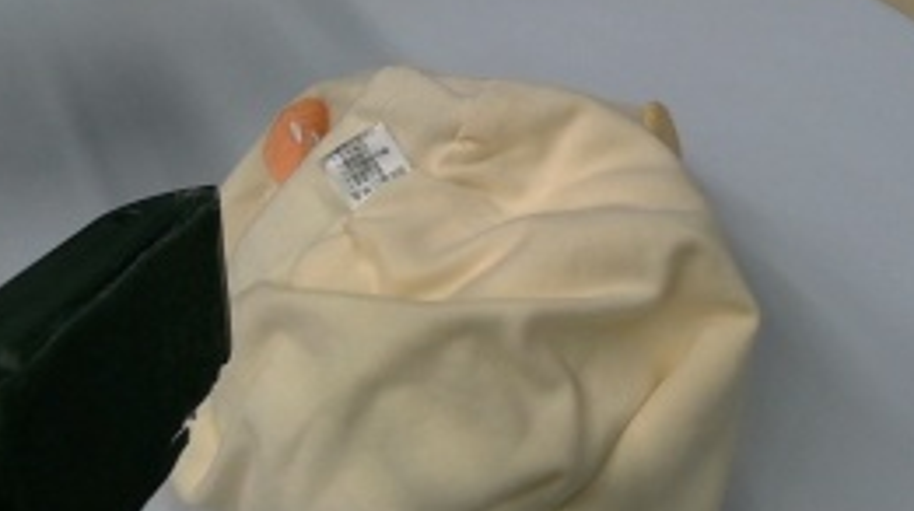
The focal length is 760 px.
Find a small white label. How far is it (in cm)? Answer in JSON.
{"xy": [365, 162], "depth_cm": 19.8}
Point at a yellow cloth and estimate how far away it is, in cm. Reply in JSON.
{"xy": [467, 418], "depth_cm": 15.7}
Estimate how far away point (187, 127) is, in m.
0.329
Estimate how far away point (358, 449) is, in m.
0.162
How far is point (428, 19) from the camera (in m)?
0.362
